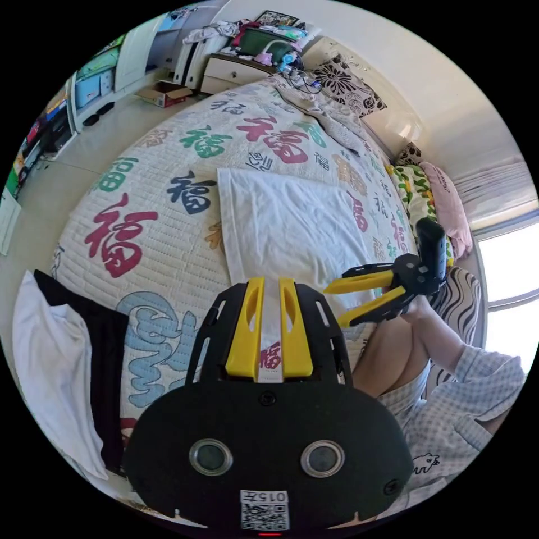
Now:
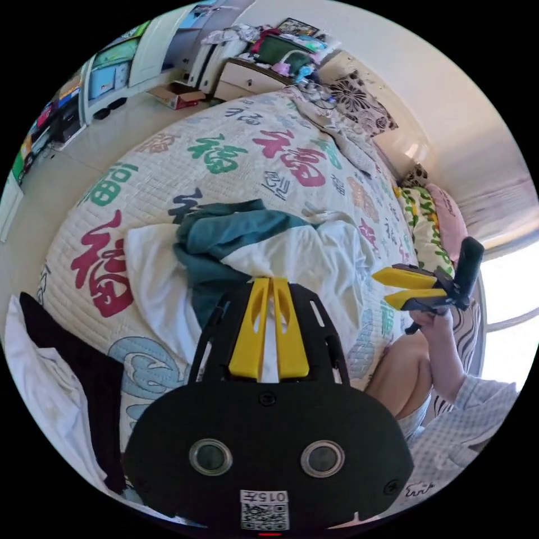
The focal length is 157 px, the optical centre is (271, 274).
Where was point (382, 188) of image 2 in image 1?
[372, 165]
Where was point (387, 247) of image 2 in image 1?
[376, 219]
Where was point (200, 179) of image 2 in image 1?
[192, 164]
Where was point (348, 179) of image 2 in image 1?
[334, 156]
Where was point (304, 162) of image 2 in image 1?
[287, 143]
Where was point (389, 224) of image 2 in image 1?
[380, 198]
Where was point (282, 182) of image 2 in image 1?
[265, 161]
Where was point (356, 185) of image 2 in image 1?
[342, 161]
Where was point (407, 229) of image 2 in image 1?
[401, 205]
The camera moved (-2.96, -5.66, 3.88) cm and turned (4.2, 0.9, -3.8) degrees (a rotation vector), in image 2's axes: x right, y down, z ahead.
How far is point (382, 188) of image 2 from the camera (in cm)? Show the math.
Match in image 1: (372, 165)
Lens distortion: too large to triangulate
Depth ≈ 81.5 cm
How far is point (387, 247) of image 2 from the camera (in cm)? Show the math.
Match in image 1: (376, 219)
Lens distortion: too large to triangulate
Depth ≈ 56.4 cm
